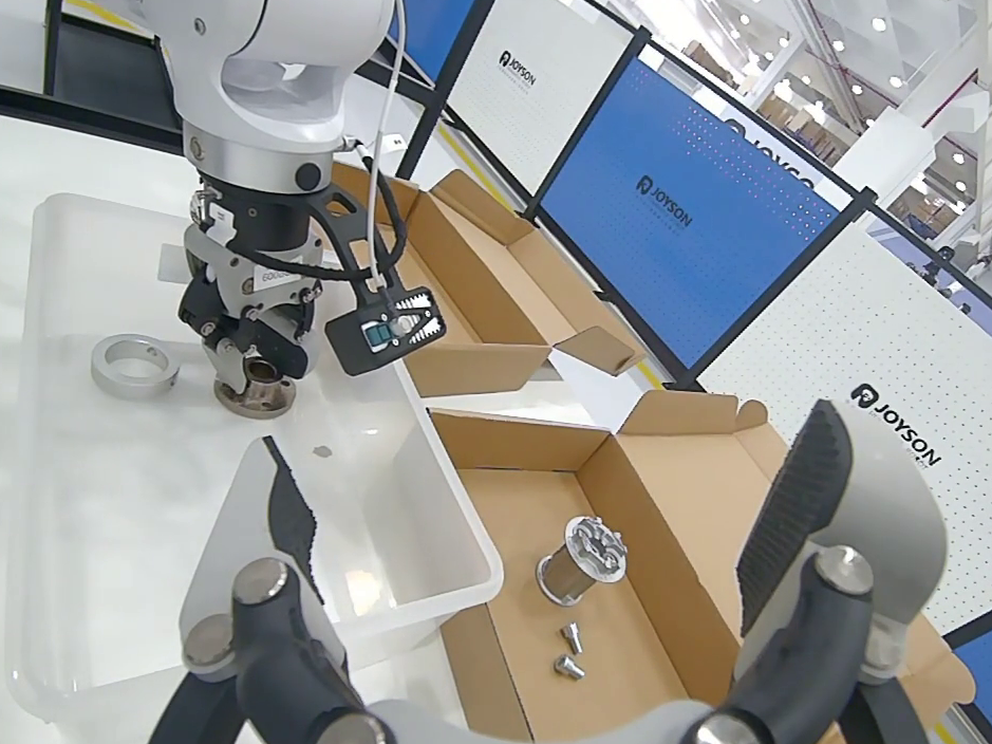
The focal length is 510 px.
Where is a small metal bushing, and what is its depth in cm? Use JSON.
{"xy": [593, 556], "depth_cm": 36.4}
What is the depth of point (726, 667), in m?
0.372
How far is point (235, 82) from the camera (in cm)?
23.3
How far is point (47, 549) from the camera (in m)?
0.235
